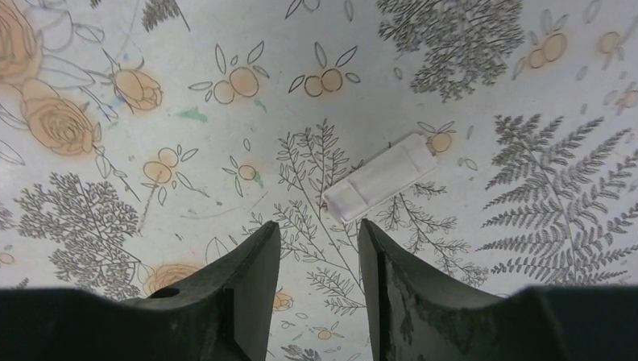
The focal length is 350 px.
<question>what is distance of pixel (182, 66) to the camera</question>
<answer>0.141 m</answer>
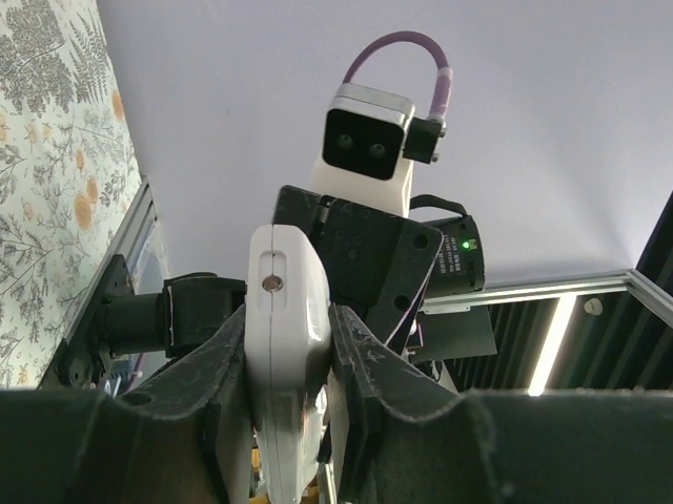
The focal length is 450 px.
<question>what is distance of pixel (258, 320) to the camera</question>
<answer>0.102 m</answer>
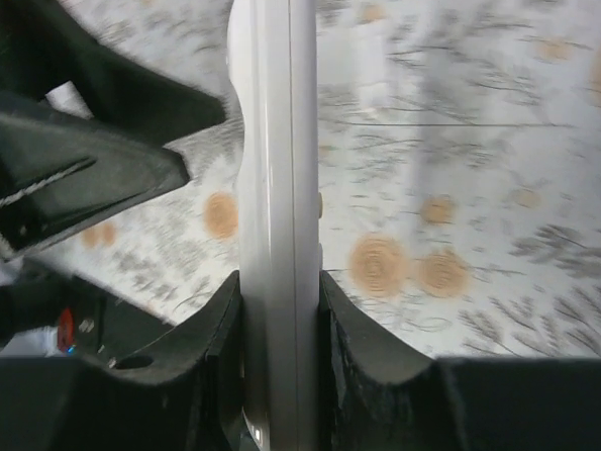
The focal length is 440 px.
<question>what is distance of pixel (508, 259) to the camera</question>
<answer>0.244 m</answer>
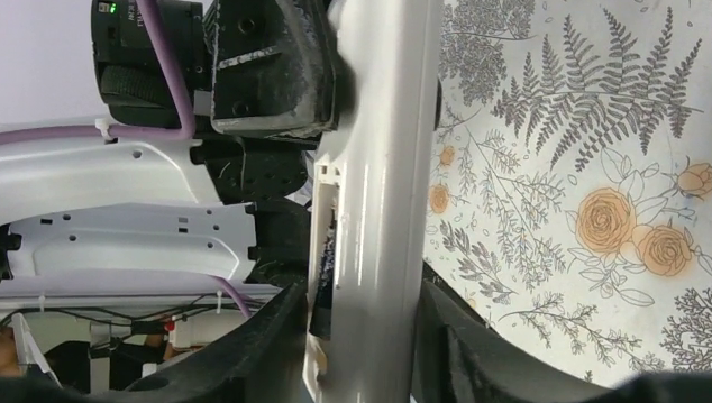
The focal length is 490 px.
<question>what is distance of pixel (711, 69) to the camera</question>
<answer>0.240 m</answer>
